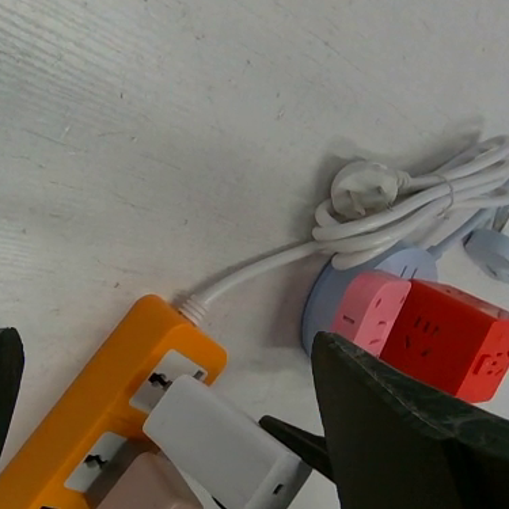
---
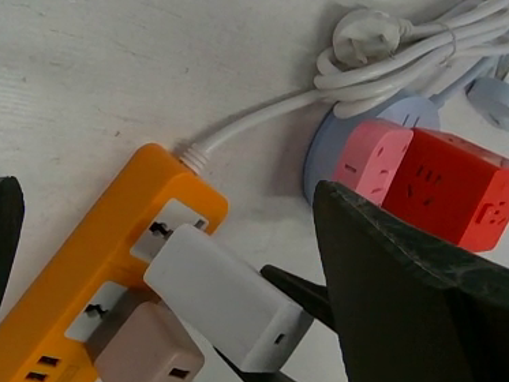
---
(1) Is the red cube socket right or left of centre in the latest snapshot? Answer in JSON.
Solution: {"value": "right"}
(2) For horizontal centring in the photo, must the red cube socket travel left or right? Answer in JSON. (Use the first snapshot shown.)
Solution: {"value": "left"}
